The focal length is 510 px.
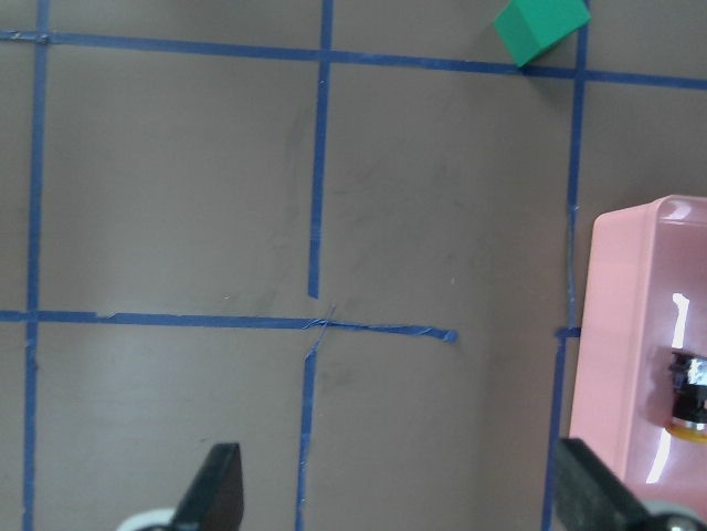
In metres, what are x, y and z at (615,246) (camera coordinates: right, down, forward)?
(0.218, -0.018, 0.429)

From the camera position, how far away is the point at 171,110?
0.443m

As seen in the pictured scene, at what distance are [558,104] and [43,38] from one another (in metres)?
0.451

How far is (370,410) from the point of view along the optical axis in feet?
1.551

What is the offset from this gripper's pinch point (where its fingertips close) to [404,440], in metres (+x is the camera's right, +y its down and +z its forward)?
(0.034, 0.103, 0.316)

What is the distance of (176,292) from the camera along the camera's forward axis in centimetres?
45.3

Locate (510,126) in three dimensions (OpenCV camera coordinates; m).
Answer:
(0.141, -0.127, 0.465)

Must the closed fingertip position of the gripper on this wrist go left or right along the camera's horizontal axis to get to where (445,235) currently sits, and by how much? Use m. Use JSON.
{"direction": "right", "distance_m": 0.070}

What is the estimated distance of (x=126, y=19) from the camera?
435mm

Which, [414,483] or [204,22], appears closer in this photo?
[204,22]

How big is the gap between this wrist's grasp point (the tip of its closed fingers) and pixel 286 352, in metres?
0.313

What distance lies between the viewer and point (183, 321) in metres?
0.455

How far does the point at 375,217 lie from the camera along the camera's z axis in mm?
462

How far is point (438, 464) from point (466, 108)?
1.075 ft

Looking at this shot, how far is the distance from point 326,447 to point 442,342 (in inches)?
5.66

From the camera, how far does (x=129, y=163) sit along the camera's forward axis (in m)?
0.443

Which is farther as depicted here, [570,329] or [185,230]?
[570,329]

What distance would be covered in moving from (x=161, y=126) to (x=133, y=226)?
90mm

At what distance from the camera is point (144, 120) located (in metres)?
0.441

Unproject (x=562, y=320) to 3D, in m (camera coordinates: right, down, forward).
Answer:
(0.195, 0.049, 0.480)

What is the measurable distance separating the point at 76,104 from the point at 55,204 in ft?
0.285

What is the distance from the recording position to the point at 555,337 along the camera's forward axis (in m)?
0.481

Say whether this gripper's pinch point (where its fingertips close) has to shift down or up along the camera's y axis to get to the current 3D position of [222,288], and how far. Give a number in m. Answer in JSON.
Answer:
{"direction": "up", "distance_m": 0.039}

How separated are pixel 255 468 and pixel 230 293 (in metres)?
0.162

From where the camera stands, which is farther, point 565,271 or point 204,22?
point 565,271
